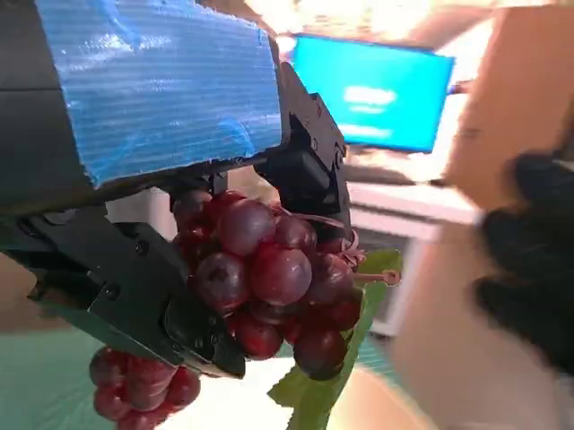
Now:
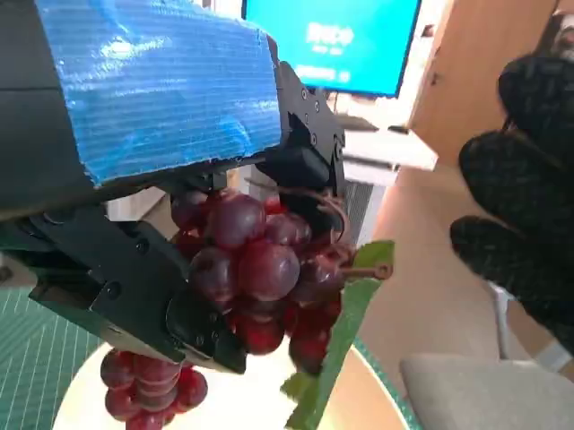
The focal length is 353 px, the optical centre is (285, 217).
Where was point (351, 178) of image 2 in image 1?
[387, 230]
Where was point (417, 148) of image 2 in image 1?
[452, 200]
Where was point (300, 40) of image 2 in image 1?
[340, 100]
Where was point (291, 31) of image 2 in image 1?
[331, 92]
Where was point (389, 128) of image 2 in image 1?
[426, 182]
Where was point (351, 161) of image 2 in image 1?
[387, 213]
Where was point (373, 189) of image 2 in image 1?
[408, 243]
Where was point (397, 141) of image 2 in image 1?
[432, 193]
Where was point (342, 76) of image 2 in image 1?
[379, 133]
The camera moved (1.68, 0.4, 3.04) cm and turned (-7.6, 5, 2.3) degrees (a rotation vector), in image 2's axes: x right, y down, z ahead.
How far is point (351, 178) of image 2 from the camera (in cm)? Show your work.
Match in image 1: (387, 230)
Lens distortion: small
Without the rotation = (387, 230) rotated by (7.6, -5, -2.3) degrees = (354, 180)
Parallax in x = 354 - 351 = 3 px, too small to triangulate
Depth by eye ~ 119.4 cm
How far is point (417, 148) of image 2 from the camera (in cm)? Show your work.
Match in image 1: (452, 200)
Lens distortion: small
Without the rotation = (452, 200) rotated by (7.6, -5, -2.3) degrees = (416, 148)
Parallax in x = 416 - 417 = -1 px, too small to triangulate
Depth by eye ~ 120.1 cm
